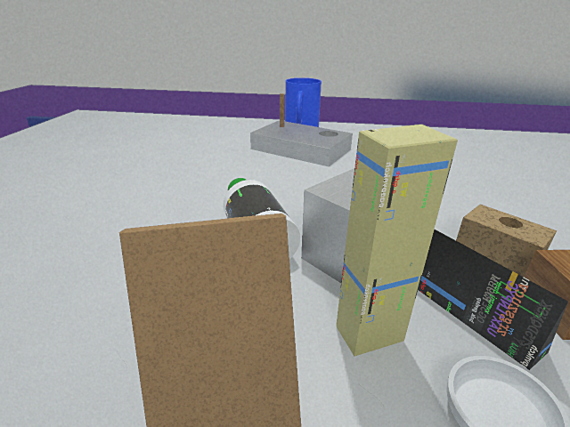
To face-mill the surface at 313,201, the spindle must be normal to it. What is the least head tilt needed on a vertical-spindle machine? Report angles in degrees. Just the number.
90
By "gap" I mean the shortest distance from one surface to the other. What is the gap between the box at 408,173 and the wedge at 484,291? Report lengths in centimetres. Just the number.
5.0
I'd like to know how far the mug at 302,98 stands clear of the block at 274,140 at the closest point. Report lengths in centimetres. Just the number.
2.1
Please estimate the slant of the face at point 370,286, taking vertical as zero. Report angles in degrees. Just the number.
0
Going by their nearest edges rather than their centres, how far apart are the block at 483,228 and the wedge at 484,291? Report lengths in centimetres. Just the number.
5.6
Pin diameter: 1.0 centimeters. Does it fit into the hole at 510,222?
Yes
